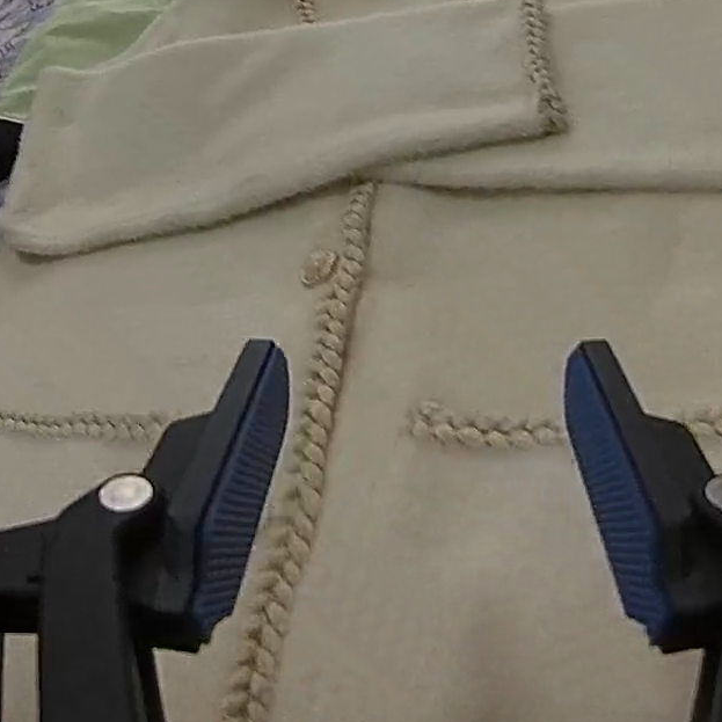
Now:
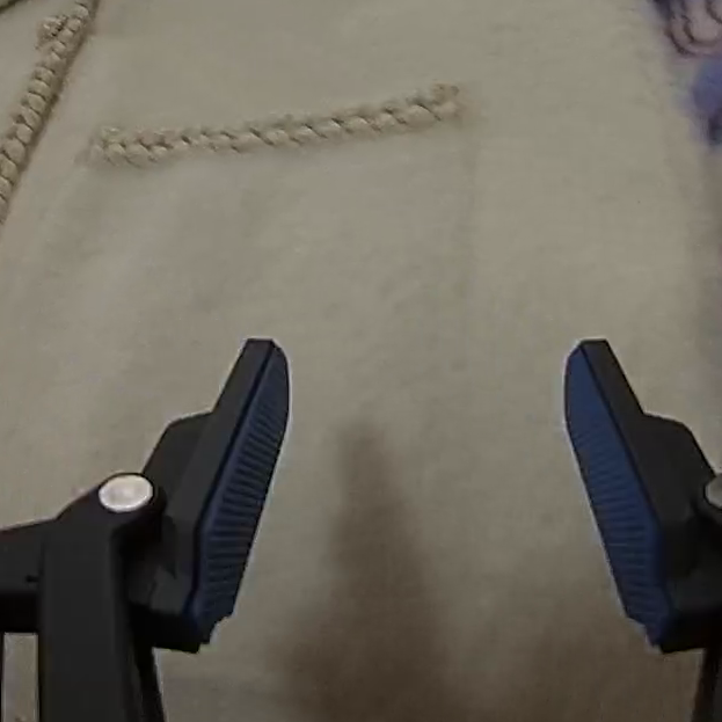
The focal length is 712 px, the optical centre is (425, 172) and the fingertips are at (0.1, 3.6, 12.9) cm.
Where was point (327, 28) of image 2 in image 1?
[640, 311]
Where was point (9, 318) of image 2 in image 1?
[356, 599]
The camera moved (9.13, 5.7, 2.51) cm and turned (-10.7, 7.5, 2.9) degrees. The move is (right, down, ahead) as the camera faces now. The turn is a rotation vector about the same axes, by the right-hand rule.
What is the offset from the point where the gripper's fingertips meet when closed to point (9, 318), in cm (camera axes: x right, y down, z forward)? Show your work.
Same point in image 1: (356, 599)
Lens distortion: too large to triangulate
Depth ≈ 20.2 cm
Right of the camera ≈ -13.7 cm
Down from the camera ≈ 4.8 cm
From the fingertips = (right, down, depth) − fingertips = (-13.7, 4.8, 20.2) − (0.1, 3.6, 12.9) = (-13.8, 1.2, 7.3) cm
Between the fingers? no
